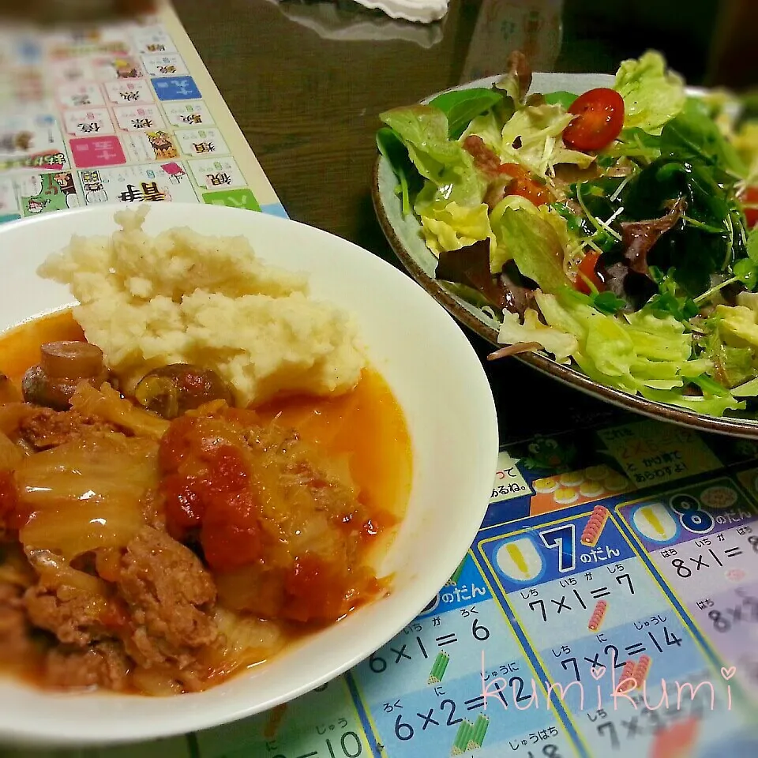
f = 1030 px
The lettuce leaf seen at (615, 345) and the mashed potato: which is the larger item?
the mashed potato
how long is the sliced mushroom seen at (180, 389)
about 30 mm
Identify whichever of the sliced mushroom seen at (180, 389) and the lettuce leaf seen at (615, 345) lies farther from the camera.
the lettuce leaf
